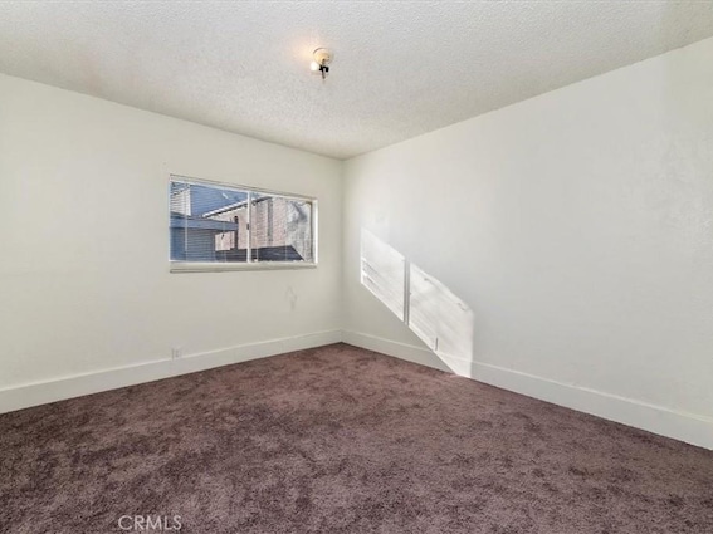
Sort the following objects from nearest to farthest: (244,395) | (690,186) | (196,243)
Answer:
(690,186)
(244,395)
(196,243)

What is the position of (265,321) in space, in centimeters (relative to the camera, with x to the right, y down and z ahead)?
(-106, 63, 401)

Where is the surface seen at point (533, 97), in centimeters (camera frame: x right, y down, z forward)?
(144, -139, 295)

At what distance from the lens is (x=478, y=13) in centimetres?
195

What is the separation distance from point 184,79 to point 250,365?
8.83 feet

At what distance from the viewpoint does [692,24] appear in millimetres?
2077

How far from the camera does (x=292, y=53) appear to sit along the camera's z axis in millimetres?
2263

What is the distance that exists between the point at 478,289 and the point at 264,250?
2.36 metres

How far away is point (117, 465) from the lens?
184cm

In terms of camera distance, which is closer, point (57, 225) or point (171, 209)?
point (57, 225)

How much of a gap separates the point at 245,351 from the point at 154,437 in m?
1.67

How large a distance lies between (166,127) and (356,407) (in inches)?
119

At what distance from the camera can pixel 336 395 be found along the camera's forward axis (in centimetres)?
291

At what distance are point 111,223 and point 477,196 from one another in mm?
3278

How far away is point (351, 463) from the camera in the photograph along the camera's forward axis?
1942 millimetres

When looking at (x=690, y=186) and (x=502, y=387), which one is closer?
(x=690, y=186)

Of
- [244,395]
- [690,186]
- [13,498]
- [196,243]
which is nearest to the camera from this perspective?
[13,498]

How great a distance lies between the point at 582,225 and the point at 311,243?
2.93m

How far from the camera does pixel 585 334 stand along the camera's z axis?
8.91ft

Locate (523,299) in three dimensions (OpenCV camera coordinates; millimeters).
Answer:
(1406, 278, 3053)

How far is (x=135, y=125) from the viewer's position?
303 cm

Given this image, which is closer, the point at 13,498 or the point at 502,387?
the point at 13,498

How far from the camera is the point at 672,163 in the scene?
2.37 metres
